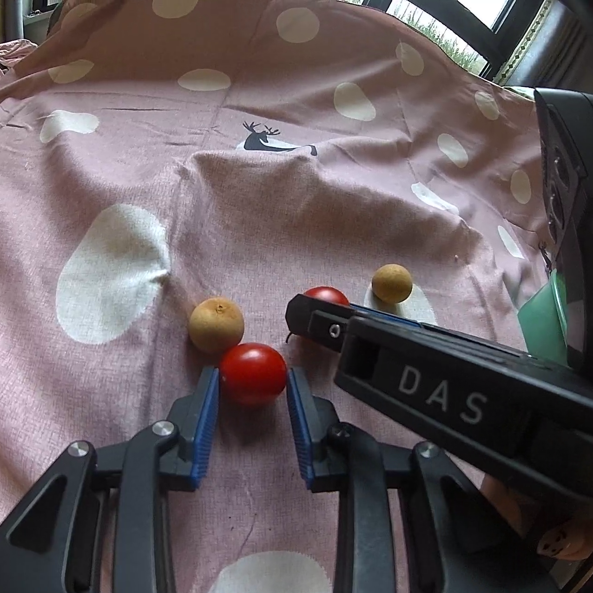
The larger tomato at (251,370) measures 1.1 inches across.
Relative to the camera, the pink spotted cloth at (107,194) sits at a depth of 5.0 inches.
